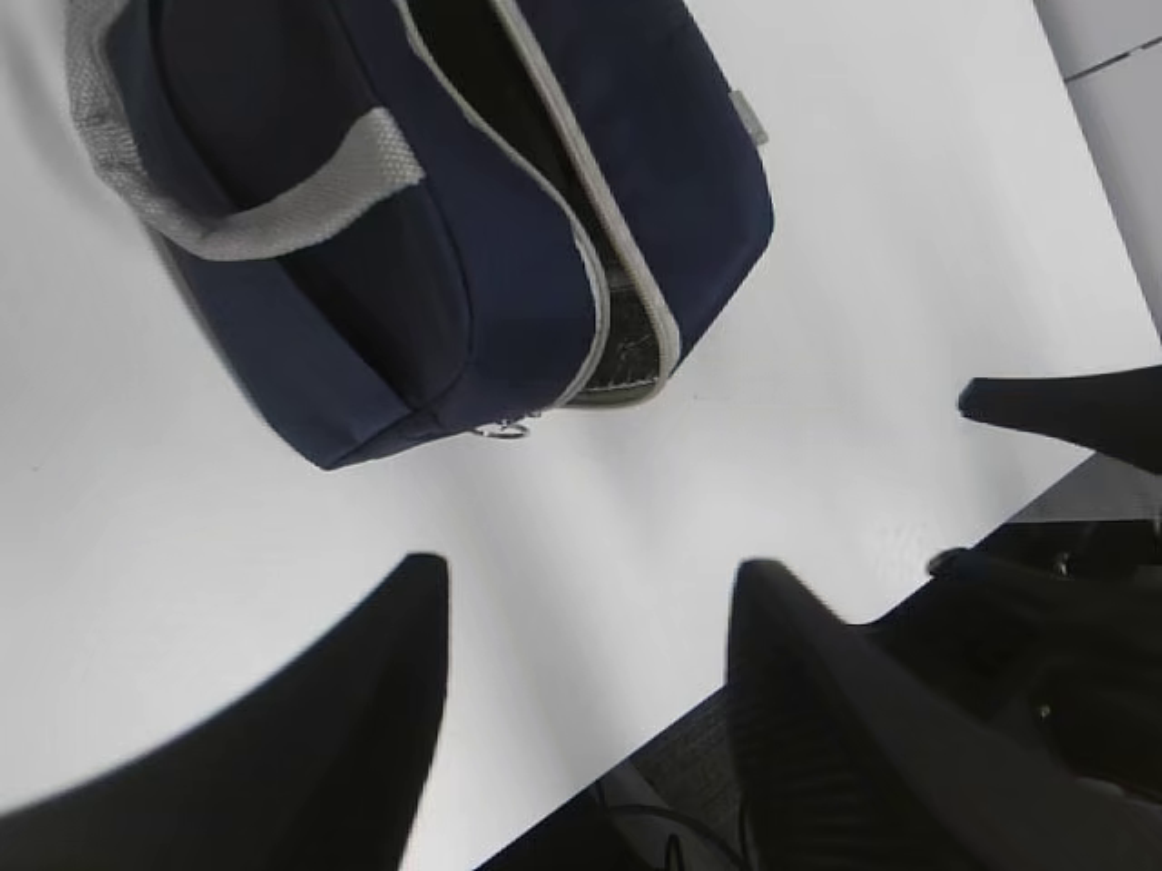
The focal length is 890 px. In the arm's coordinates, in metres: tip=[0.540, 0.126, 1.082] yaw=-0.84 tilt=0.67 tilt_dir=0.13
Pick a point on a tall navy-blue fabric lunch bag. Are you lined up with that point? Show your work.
Tall navy-blue fabric lunch bag: at (445, 216)
Going straight down, the gripper lands at: (299, 582)
Gap right in the image ~ 0.004 m
Gap up in the image ~ 0.099 m
Image right, in the arm's axes = (cos(yaw), sin(yaw)) = (cos(-0.84), sin(-0.84)) = (0.667, -0.745)
Image up, in the arm's axes = (-sin(yaw), cos(yaw)) = (0.745, 0.667)
Move = gap right * image right + gap up * image up = 0.004 * (0.667, -0.745) + 0.099 * (0.745, 0.667) = (0.076, 0.063) m
New position = tip + move = (0.540, 0.126) + (0.076, 0.063) = (0.616, 0.189) m
Distance to move = sqrt(0.076**2 + 0.063**2) = 0.099 m
Lined up (within 0.02 m)? 0.099 >= 0.02, so no
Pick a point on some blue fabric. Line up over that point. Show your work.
Blue fabric: at (640, 73)
Going straight down, the gripper lands at: (299, 582)
Gap right in the image ~ 0.072 m
Gap up in the image ~ 0.167 m
Image right, in the arm's axes = (cos(yaw), sin(yaw)) = (cos(-0.84), sin(-0.84)) = (0.667, -0.745)
Image up, in the arm's axes = (-sin(yaw), cos(yaw)) = (0.745, 0.667)
Move = gap right * image right + gap up * image up = 0.072 * (0.667, -0.745) + 0.167 * (0.745, 0.667) = (0.172, 0.058) m
New position = tip + move = (0.540, 0.126) + (0.172, 0.058) = (0.712, 0.184) m
Distance to move = sqrt(0.172**2 + 0.058**2) = 0.182 m
Already lined up (within 0.02 m)? 0.182 >= 0.02, so no
